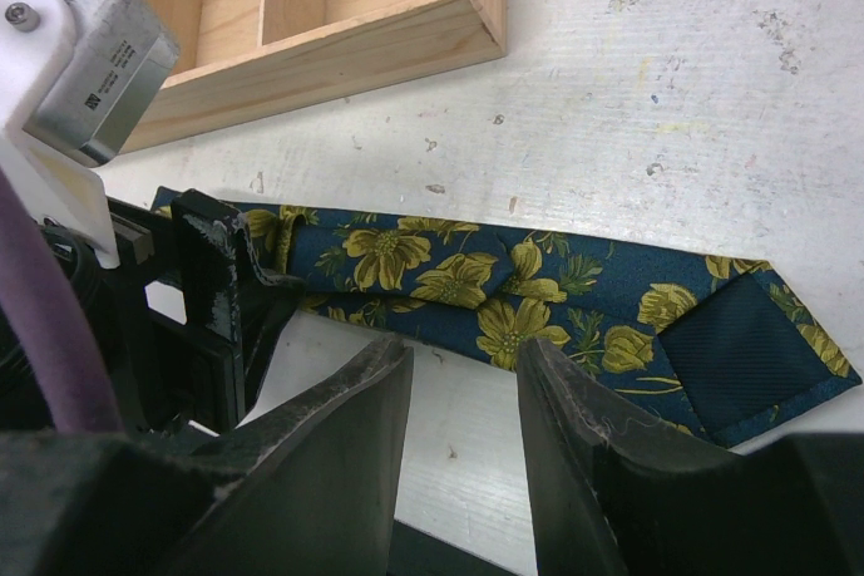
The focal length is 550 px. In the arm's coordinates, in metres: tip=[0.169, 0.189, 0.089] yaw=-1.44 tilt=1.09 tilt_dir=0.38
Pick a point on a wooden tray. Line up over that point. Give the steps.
Wooden tray: pixel (294, 40)
Spot straight below the gripper: (556, 352)
Gap right in the picture ≈ -0.110 m
Gap up in the picture ≈ 0.147 m
Picture right, in the arm's axes = (cos(yaw), sin(yaw)) = (cos(-1.44), sin(-1.44)) = (0.130, -0.991)
Picture up, in the arm's axes = (-sin(yaw), cos(yaw)) = (0.991, 0.130)
Move = gap right · picture right + gap up · picture up = -0.110 · (0.130, -0.991) + 0.147 · (0.991, 0.130) = (0.131, 0.128) m
New position = tip + move = (0.169, 0.189) + (0.131, 0.128) = (0.300, 0.317) m
Distance to move = √(0.131² + 0.128²) = 0.183 m
Lined up before the move (within 0.02 m)? 0.183 ≥ 0.02, so no
